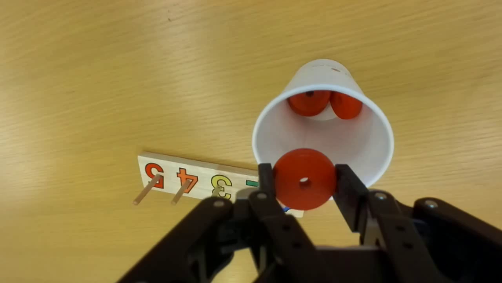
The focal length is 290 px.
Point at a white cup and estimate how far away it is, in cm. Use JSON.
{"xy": [354, 140], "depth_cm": 23.7}
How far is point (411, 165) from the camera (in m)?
0.301
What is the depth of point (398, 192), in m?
0.321
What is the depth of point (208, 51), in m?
0.285
